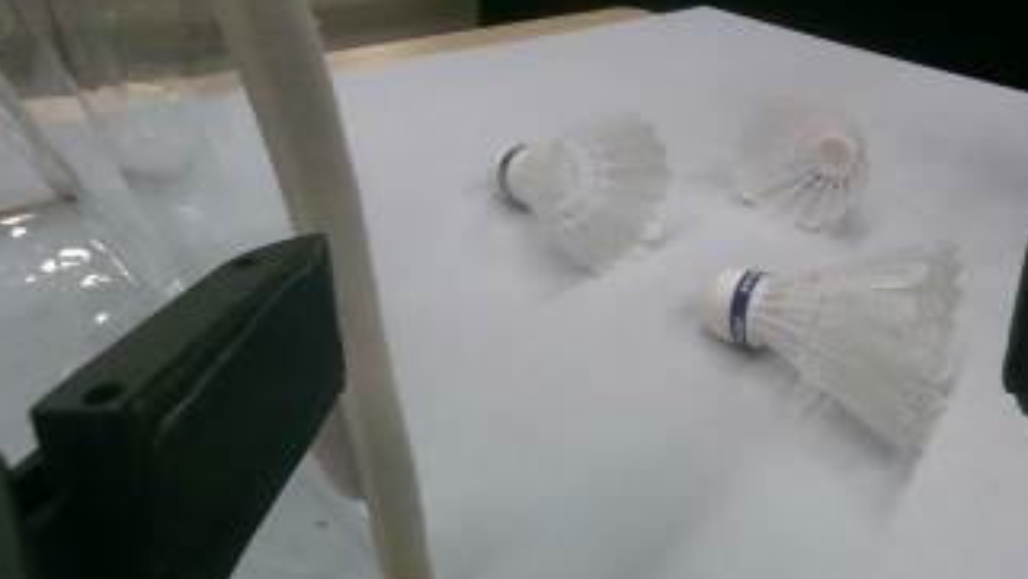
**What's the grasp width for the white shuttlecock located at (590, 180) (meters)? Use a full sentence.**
The white shuttlecock located at (590, 180) has a width of 0.059 meters.

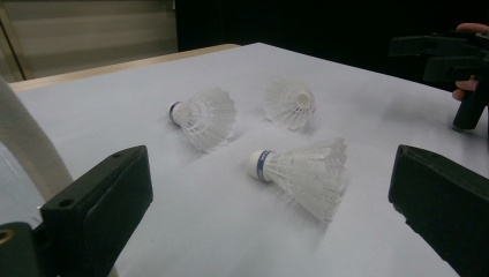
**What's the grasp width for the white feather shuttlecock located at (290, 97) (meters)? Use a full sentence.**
The white feather shuttlecock located at (290, 97) has a width of 0.066 meters.

